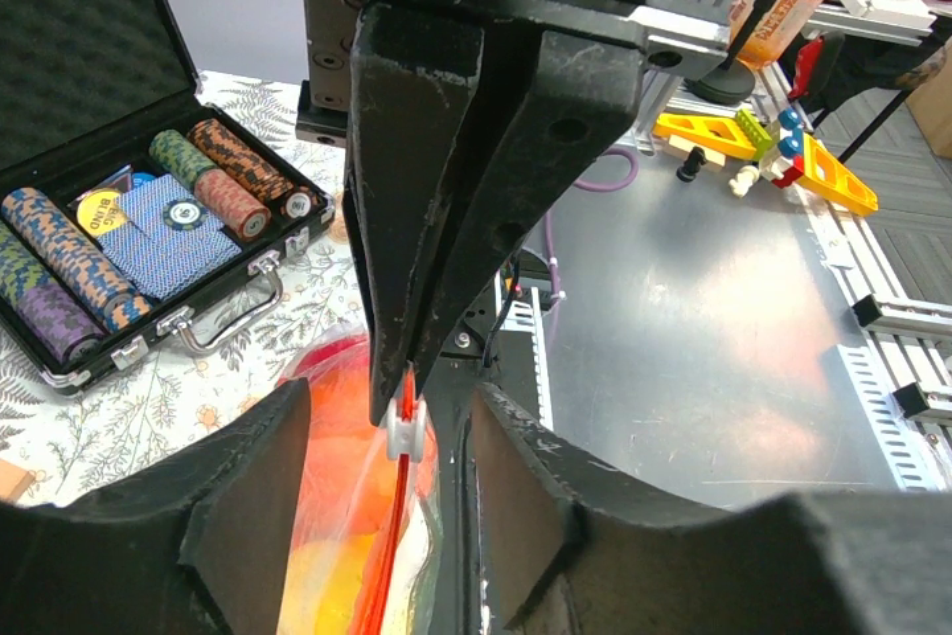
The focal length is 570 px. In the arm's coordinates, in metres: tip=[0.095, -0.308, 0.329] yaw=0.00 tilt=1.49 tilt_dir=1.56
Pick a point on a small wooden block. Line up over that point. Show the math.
Small wooden block: pixel (7, 482)
Going straight down, the gripper lands at: (332, 602)
Offset right in the image ≈ -0.240 m
Offset up in the image ≈ 0.070 m
Image right, in the arm's axes = (cos(yaw), sin(yaw)) = (cos(0.00), sin(0.00)) = (1.000, 0.000)
Image up, in the arm's axes = (-sin(yaw), cos(yaw)) = (0.000, 1.000)
Move = offset right * image right + offset up * image up = -0.240 * (1.000, 0.000) + 0.070 * (0.000, 1.000) = (-0.240, 0.070) m
Goal = tip + move = (0.095, -0.308) + (-0.240, 0.070) = (-0.145, -0.238) m
Distance to move = sqrt((-0.240)^2 + 0.070^2) = 0.250 m
Already lined up (within 0.02 m)? 0.250 >= 0.02, so no
